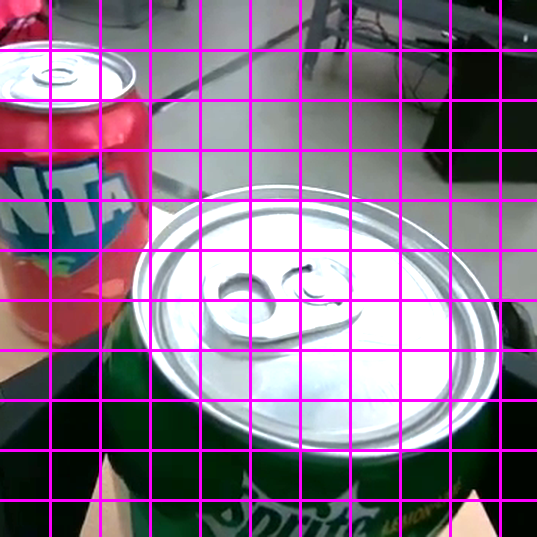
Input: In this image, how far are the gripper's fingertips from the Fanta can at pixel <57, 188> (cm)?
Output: About 9.8 cm
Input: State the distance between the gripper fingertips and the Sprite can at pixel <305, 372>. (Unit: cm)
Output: About 4.2 cm
